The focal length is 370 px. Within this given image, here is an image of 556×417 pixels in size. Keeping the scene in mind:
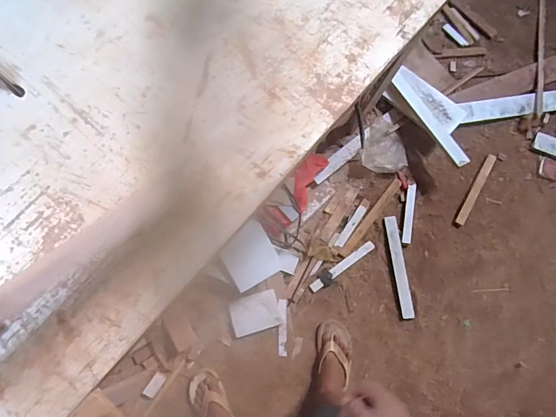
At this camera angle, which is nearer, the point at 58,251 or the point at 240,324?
the point at 58,251

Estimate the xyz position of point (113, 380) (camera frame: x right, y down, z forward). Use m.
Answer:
(-0.520, 0.545, 1.180)

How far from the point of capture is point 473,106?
1.43m

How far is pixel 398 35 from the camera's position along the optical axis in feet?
2.05

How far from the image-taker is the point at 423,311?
1.27 meters

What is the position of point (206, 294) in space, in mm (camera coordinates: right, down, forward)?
(-242, 290, 1263)

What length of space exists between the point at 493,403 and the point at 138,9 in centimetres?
146.1

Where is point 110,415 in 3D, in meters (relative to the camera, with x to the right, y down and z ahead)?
(-0.221, 0.273, 0.492)

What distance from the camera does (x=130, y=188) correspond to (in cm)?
56.9

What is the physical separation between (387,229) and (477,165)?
1.394ft

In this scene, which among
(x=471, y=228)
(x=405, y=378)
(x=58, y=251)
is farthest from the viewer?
(x=471, y=228)

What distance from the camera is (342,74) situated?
611 millimetres

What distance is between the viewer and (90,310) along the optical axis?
521 millimetres

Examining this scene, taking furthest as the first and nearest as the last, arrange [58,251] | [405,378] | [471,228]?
1. [471,228]
2. [405,378]
3. [58,251]

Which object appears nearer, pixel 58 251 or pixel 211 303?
pixel 58 251

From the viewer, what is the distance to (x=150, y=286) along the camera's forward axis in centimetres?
53.6

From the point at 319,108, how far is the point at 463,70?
118.3cm

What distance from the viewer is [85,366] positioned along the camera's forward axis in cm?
50.2

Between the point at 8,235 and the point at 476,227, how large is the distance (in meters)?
1.36

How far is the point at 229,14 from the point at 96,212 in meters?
0.41

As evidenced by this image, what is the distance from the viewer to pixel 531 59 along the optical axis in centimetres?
147.7

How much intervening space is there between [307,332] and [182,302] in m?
0.43

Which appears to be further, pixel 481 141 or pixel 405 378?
pixel 481 141
